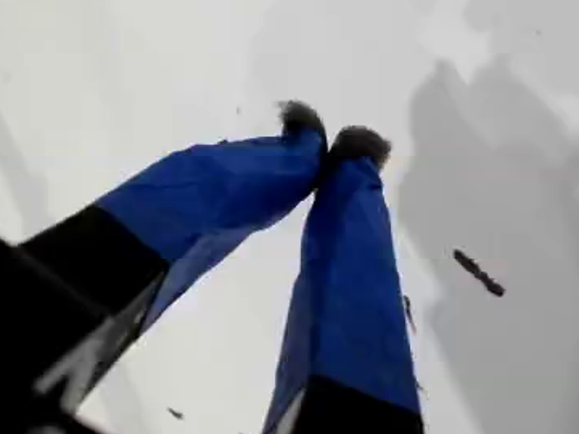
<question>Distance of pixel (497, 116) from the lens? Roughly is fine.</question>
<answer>I'd say 16 cm.</answer>
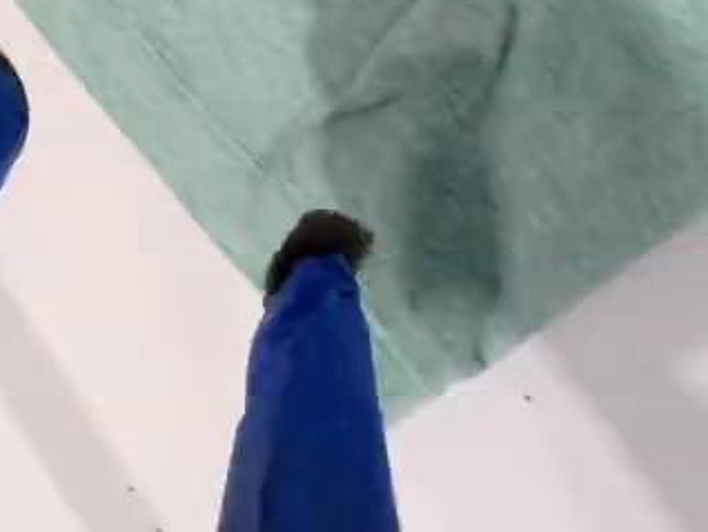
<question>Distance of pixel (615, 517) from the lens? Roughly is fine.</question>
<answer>I'd say 22 cm.</answer>
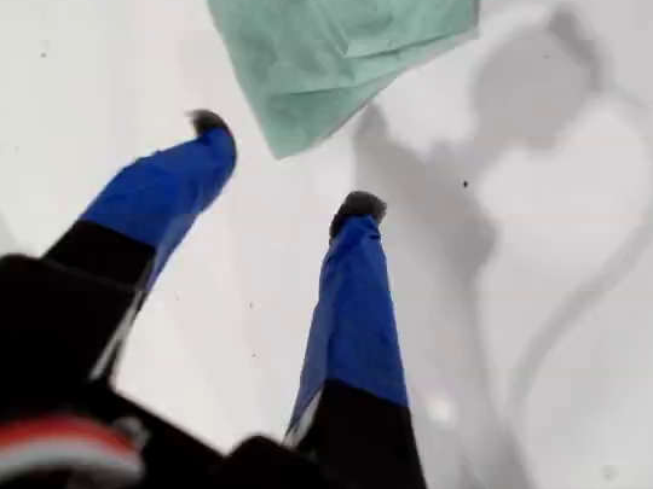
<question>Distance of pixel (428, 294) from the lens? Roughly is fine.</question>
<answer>I'd say 29 cm.</answer>
